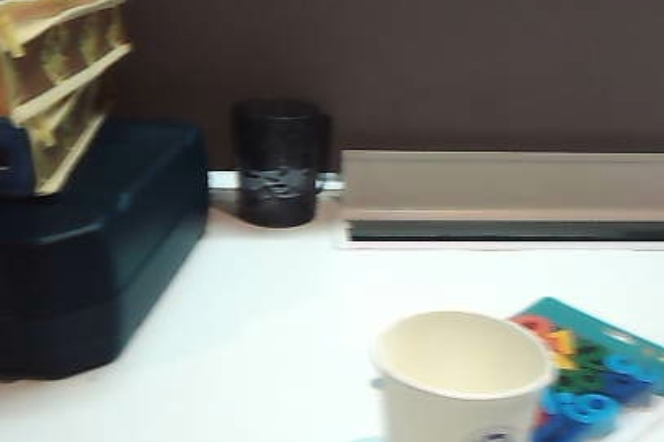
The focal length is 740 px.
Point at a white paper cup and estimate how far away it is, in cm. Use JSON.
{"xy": [467, 377], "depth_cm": 34.7}
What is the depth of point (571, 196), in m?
0.726
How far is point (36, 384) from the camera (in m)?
0.426
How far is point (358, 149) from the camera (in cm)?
72.5
